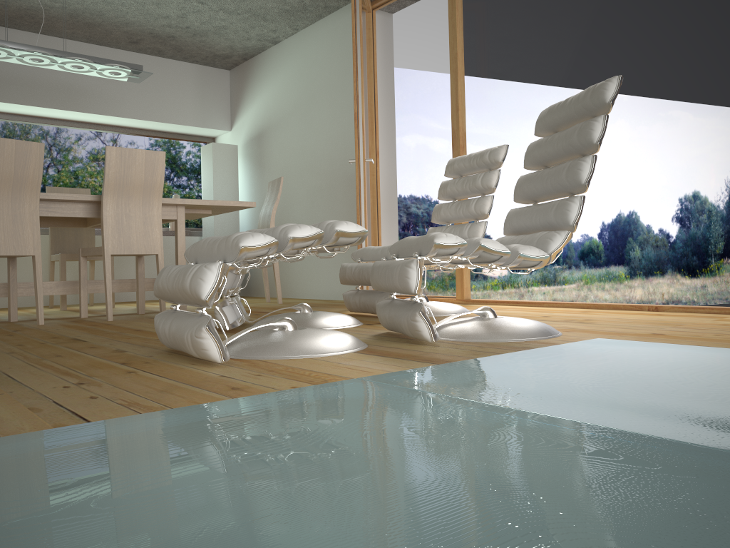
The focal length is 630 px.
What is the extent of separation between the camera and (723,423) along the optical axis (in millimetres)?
1056

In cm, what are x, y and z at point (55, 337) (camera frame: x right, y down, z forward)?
(-136, 36, 278)

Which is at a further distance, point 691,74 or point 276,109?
point 276,109

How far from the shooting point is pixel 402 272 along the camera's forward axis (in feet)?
7.18

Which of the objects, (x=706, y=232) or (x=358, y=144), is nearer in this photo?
(x=706, y=232)

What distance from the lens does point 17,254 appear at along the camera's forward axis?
347 centimetres

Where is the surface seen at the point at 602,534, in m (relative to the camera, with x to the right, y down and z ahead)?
(0.24, 0.28, 0.64)

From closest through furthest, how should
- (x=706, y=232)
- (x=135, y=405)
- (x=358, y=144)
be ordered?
(x=135, y=405)
(x=706, y=232)
(x=358, y=144)

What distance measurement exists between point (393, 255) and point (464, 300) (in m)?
1.99

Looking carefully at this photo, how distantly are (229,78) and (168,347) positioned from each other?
5.31 metres

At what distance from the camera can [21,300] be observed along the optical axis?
5542 millimetres

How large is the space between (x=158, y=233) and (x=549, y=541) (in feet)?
11.9

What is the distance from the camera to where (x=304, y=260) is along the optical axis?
227 inches

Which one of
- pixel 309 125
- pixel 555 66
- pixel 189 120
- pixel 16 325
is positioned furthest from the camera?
pixel 189 120

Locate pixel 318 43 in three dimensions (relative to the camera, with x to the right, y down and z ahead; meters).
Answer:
(-0.41, -1.86, 5.56)

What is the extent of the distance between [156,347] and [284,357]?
2.08ft

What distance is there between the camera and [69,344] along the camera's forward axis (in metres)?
2.48

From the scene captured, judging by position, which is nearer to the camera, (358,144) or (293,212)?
(358,144)

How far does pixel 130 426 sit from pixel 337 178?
14.2 ft

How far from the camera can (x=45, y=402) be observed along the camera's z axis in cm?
138

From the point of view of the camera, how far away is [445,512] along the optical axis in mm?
706

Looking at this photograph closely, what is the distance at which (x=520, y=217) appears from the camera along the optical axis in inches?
104

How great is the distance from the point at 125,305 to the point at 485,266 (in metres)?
3.94
